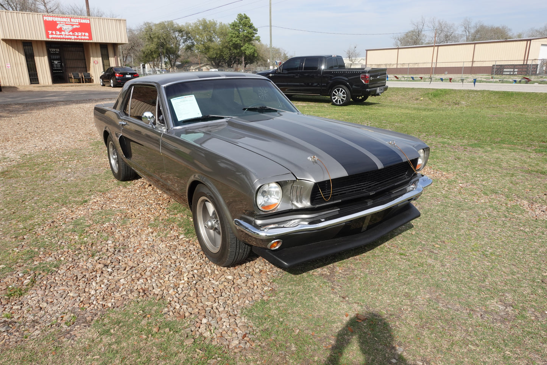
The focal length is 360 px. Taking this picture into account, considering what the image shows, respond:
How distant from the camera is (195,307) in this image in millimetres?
2785

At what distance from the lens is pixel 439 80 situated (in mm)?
26875

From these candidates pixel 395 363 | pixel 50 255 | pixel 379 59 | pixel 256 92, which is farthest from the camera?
pixel 379 59

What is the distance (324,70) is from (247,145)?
12570mm

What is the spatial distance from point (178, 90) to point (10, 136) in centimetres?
790

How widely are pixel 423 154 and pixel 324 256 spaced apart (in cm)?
164

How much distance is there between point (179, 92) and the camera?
3.94m

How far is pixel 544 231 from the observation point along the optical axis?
3896 millimetres

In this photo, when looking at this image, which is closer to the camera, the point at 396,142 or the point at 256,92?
the point at 396,142

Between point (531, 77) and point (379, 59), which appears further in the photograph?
point (379, 59)

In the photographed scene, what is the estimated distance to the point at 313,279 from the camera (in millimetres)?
3133

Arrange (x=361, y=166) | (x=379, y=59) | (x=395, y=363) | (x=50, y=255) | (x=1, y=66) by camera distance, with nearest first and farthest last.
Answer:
1. (x=395, y=363)
2. (x=361, y=166)
3. (x=50, y=255)
4. (x=1, y=66)
5. (x=379, y=59)

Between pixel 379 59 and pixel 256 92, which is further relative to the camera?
pixel 379 59

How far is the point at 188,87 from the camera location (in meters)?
4.00

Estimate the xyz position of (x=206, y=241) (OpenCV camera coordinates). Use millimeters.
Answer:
(-633, 551, 3428)

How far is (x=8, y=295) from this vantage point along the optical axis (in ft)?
9.67

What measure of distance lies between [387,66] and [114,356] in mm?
53998

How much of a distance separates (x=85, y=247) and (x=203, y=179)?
1.61 metres

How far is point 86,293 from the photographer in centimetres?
297

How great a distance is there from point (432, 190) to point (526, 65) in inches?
1439

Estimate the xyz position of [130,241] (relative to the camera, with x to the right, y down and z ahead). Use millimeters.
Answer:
(-1504, 618, 3846)

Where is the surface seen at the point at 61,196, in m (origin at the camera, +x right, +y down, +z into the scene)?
(-3.00, 0.20, 5.16)

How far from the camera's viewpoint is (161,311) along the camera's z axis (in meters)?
2.74
